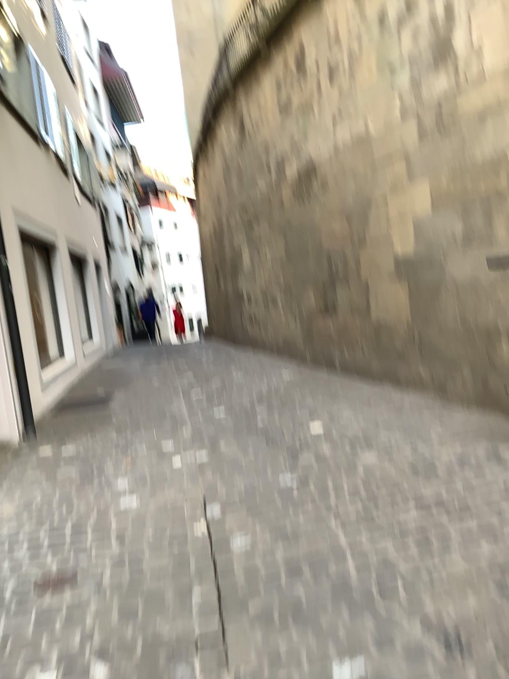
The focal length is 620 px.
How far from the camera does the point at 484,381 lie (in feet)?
14.5

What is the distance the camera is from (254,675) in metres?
2.07

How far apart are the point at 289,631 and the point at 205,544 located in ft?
3.22

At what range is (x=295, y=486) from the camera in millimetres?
3961

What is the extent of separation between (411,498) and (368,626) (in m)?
1.34

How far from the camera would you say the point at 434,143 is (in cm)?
471

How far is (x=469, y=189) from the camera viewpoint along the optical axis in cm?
436

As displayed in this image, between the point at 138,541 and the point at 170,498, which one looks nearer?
the point at 138,541

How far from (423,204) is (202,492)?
281cm

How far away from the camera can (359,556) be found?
288 cm

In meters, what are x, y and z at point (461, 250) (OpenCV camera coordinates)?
(1.51, -0.65, 4.50)

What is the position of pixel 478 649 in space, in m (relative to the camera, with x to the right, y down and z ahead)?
(0.75, 1.04, 2.06)

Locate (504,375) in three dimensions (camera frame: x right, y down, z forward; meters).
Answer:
(1.72, 0.25, 4.23)

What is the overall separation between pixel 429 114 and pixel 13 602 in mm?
4290

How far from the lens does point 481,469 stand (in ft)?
12.6

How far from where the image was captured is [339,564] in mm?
2821

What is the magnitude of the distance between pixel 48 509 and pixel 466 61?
162 inches

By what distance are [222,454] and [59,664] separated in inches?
105

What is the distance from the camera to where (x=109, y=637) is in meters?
2.38
